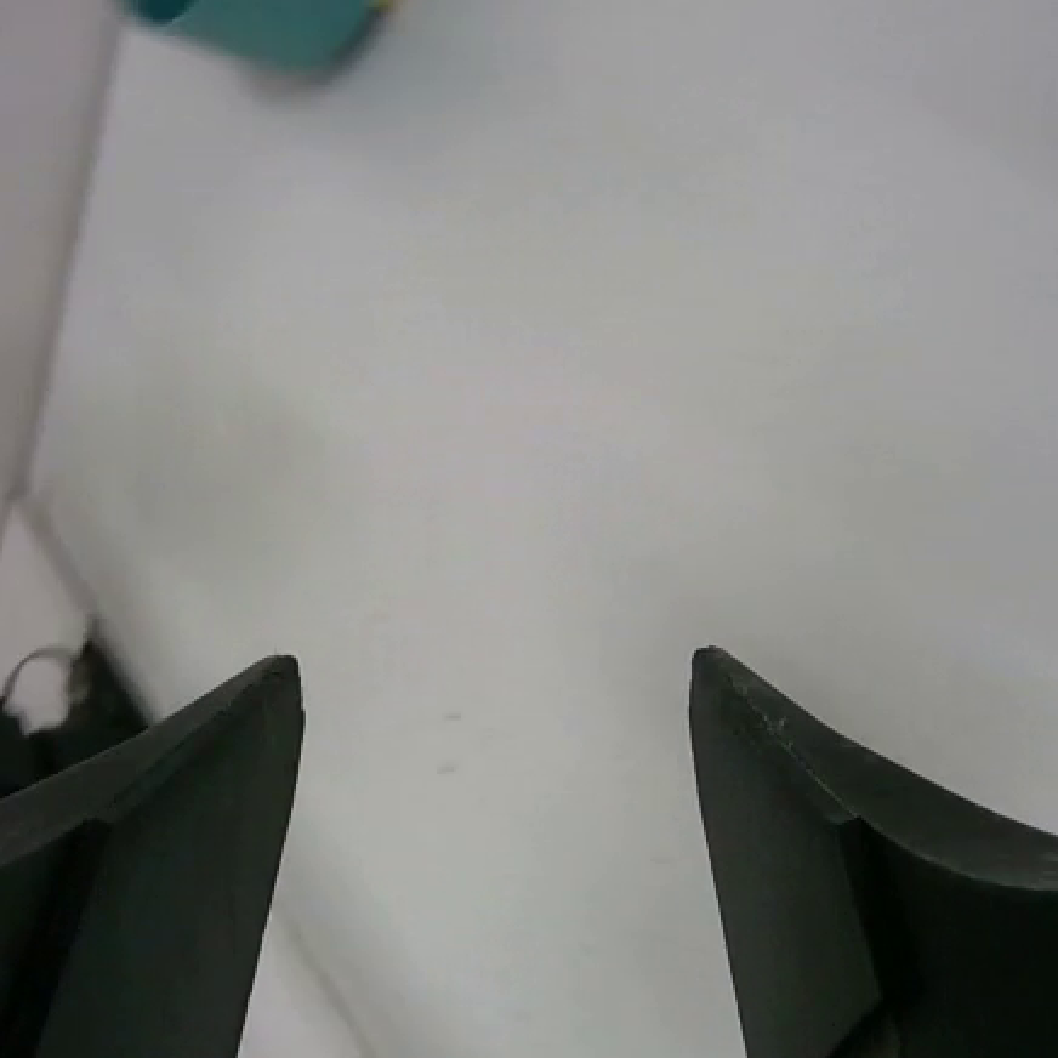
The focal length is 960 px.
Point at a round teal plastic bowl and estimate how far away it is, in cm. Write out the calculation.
Location: (270, 8)
Edge pixels: (137, 19), (379, 19)
Size in the image = 379 - 137 = 242 px
True size ≈ 12.3 cm
Depth = focal length · true size / size in the image = 960 · 12.3 / 242 = 48.8 cm
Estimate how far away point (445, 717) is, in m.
0.460
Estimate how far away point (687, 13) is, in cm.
35.4
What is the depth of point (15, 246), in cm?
75.4
